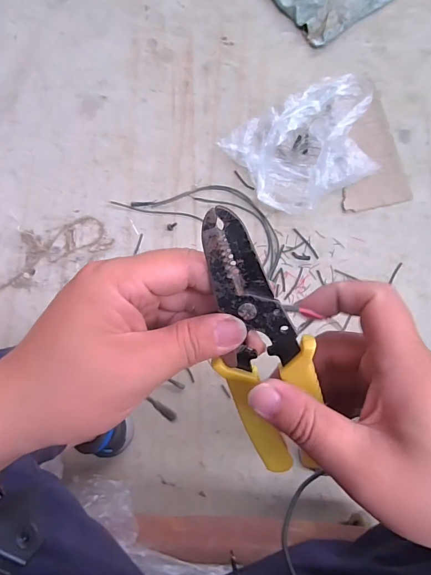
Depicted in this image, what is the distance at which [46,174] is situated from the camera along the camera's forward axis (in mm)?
772

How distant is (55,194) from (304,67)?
64.2cm

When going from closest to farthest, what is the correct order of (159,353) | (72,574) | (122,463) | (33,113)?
(159,353) → (72,574) → (122,463) → (33,113)

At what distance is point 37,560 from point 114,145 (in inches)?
28.74

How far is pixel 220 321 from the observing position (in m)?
0.175

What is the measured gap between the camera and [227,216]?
160mm

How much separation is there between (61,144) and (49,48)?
26.2cm

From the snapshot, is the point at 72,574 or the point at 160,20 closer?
the point at 72,574

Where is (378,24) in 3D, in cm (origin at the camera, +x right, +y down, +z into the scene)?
(39.0, -63.0, 87.1)

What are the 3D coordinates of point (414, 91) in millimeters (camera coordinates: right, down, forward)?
(469, -464, 857)

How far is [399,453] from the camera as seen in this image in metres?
0.151

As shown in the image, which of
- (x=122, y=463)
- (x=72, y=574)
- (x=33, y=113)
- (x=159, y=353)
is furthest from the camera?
(x=33, y=113)

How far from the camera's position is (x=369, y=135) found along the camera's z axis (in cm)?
82.2

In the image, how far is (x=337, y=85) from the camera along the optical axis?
72.6cm

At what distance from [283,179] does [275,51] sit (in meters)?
0.313

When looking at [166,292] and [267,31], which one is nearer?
[166,292]

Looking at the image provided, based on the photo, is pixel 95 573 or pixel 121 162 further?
pixel 121 162

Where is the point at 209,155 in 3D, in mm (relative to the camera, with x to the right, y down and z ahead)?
(-14, -291, 802)

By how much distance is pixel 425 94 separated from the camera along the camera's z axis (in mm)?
857

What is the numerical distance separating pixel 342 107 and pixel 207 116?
289 millimetres

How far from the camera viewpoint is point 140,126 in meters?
0.798

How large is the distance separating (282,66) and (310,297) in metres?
0.841

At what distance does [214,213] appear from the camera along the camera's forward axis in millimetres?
159
